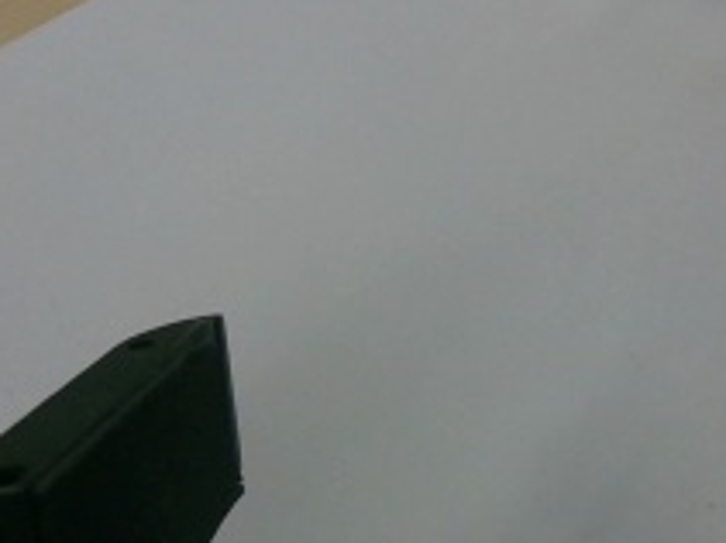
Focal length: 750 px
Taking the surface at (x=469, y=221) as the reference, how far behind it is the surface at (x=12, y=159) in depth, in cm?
6.2
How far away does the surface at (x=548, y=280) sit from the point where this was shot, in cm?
22.6
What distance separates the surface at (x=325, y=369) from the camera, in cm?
22.0
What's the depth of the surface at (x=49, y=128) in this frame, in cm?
32.1
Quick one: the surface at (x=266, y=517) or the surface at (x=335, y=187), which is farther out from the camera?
surface at (x=335, y=187)
